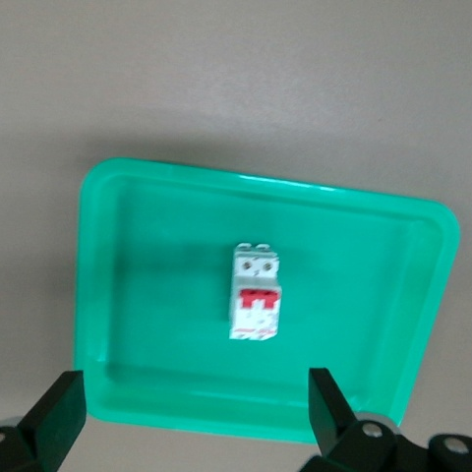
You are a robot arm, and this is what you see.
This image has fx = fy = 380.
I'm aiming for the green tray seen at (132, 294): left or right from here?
Looks like left.

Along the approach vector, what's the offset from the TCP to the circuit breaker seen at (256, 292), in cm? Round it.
Around 14 centimeters forward.

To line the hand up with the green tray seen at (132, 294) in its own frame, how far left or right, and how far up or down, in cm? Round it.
The gripper should go 8 centimeters to the left and 2 centimeters down.

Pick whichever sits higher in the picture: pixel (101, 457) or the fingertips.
In the picture, the fingertips appear higher than pixel (101, 457).

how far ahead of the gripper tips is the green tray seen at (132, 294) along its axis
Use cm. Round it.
Estimated 21 centimeters.

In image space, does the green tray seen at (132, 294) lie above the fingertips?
Yes.

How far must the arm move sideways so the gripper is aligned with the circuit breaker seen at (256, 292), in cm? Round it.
It comes to 4 centimeters to the right.

